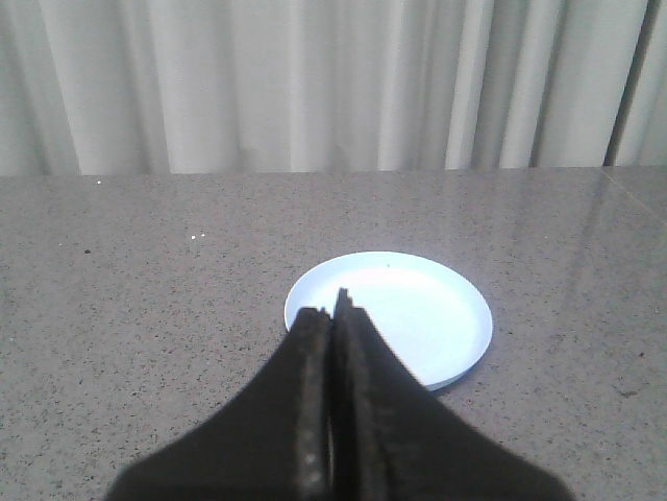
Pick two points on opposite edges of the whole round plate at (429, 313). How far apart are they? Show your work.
Real size ≈ 18.1 cm
Opposite edges: (308, 272), (486, 348)
Apparent size = sqrt((486 - 308)^2 + (348 - 272)^2) = 194 px
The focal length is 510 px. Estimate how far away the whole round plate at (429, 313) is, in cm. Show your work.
Distance = focal length * real size / apparent size = 510 * 18.1 / 194 = 47.6 cm
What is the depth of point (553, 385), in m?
0.41
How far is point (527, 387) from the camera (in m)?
0.41
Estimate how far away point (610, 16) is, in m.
0.69
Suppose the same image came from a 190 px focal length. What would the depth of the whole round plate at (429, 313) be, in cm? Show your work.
Distance = focal length * real size / apparent size = 190 * 18.1 / 194 = 17.7 cm
